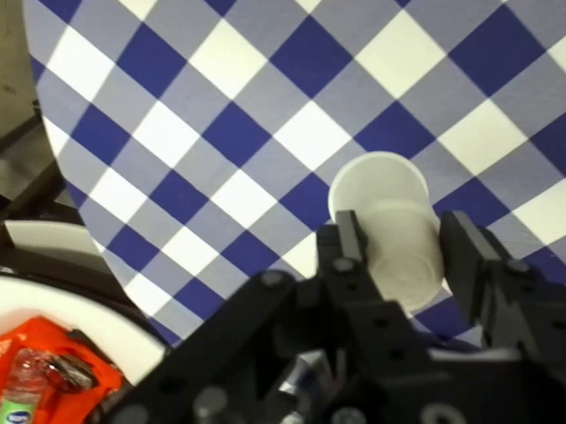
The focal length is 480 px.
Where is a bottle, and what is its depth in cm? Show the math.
Pixel: (26, 382)
Edges: (5, 383), (40, 396)
Apparent size = √((40 - 5)² + (396 - 383)²) = 37 px
Actual size ≈ 7.5 cm
Distance = focal length × actual size / apparent size = 480 × 7.5 / 37 = 97.3 cm
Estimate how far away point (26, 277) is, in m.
0.834
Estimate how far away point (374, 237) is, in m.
0.165
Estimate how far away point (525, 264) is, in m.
0.129
